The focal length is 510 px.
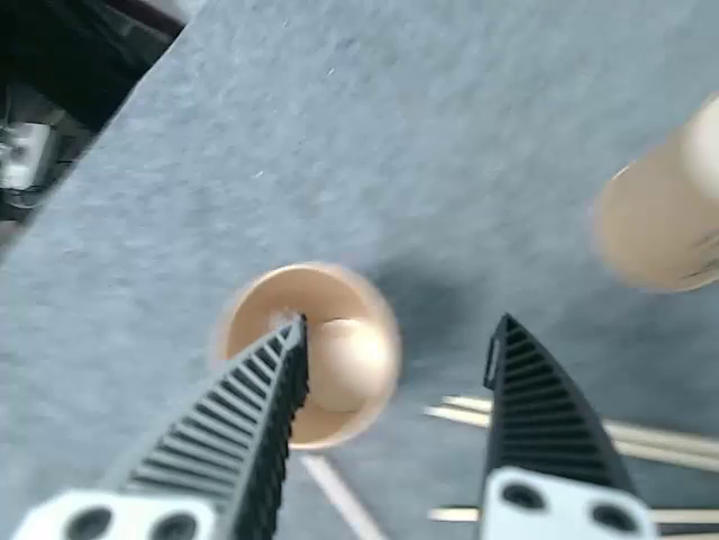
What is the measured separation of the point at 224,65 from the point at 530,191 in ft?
0.70

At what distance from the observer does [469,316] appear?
27.6 cm

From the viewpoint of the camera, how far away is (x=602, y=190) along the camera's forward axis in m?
0.28

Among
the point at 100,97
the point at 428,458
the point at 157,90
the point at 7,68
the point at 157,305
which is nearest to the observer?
the point at 428,458

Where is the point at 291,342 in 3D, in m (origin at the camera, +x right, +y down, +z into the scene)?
(-0.015, 0.017, 0.118)

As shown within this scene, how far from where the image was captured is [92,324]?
12.44 inches

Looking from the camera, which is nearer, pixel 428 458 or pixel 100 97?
pixel 428 458

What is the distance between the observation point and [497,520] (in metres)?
0.07

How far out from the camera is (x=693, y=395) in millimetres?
250

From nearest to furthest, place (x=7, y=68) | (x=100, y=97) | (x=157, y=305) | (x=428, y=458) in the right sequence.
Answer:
(x=428, y=458), (x=157, y=305), (x=7, y=68), (x=100, y=97)

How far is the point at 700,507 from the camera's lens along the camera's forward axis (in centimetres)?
23.9

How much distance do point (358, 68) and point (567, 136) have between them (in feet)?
0.44

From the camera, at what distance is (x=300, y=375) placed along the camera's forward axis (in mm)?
122

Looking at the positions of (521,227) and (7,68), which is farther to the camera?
(7,68)

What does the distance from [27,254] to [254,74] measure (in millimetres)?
191

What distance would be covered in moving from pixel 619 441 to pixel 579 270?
0.09m

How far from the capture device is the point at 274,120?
323mm

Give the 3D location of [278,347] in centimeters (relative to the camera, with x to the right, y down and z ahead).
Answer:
(-1.9, 1.8, 12.1)

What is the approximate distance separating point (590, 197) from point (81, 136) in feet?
4.37

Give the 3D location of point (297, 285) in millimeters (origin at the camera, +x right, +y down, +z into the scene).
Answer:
(-29, 6, 240)

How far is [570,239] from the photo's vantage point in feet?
0.90

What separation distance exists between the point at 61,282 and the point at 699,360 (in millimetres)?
369

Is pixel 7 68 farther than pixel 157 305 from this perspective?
Yes
